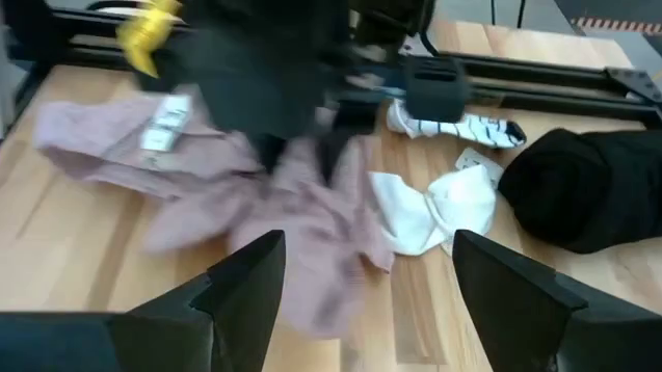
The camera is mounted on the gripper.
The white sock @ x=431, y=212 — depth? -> Roughly 12.3 in.
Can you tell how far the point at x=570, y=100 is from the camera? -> Roughly 16.4 in.
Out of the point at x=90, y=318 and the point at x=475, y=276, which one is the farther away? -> The point at x=475, y=276.
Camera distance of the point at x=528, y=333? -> Roughly 2.7 in.
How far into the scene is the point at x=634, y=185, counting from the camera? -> Roughly 10.5 in.
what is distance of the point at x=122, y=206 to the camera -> Roughly 11.6 in.
